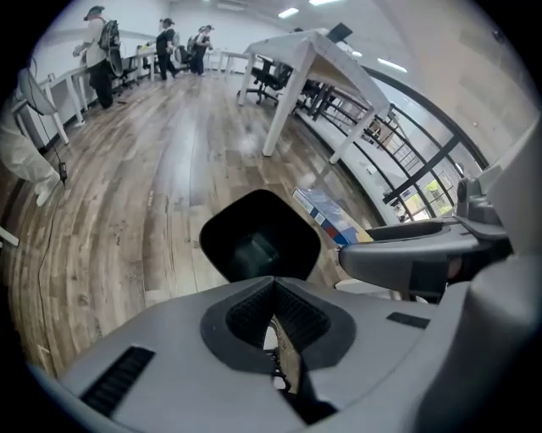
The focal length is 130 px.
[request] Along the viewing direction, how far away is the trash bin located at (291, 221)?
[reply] 13.2 in
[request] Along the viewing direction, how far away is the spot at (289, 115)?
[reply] 60.7 in
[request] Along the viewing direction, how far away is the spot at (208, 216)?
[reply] 19.7 in
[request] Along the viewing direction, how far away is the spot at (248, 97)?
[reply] 59.6 in
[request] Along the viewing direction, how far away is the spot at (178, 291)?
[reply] 13.2 in
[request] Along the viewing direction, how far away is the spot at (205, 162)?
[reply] 25.1 in
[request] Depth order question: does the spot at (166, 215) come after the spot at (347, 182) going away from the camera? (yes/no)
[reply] no
